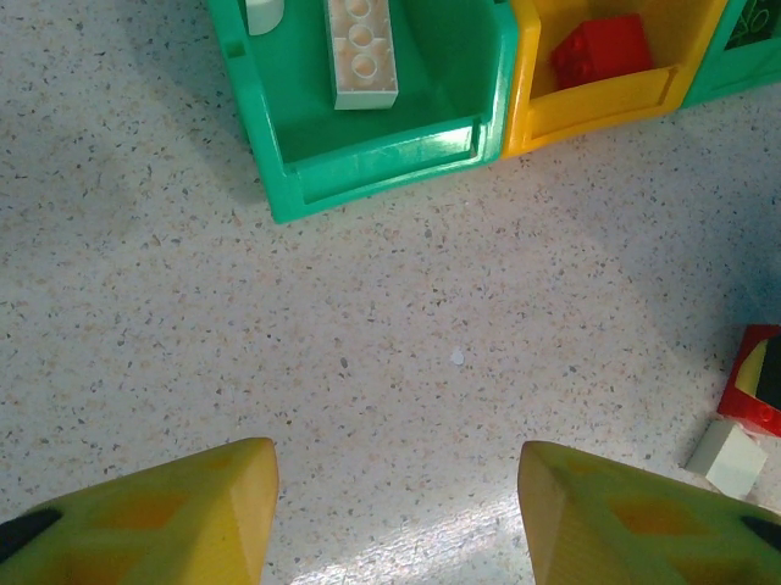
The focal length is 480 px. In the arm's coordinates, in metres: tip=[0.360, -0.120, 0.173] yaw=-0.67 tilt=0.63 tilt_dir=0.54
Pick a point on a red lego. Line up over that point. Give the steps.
Red lego: pixel (605, 48)
Where the gripper would land: (321, 390)
Offset right in the picture ≈ 0.148 m
Offset up in the picture ≈ 0.186 m
Picture right, in the arm's axes = (cos(yaw), sin(yaw)) = (cos(-0.67), sin(-0.67)) = (0.784, -0.621)
Picture up, in the arm's axes = (-sin(yaw), cos(yaw)) = (0.621, 0.784)
Move = offset right × picture right + offset up × picture up = 0.148 × (0.784, -0.621) + 0.186 × (0.621, 0.784) = (0.232, 0.054) m
New position = tip + move = (0.360, -0.120) + (0.232, 0.054) = (0.592, -0.066) m
Length of the move = √(0.232² + 0.054²) = 0.238 m
Lined up to begin with (within 0.02 m)? 0.238 ≥ 0.02, so no
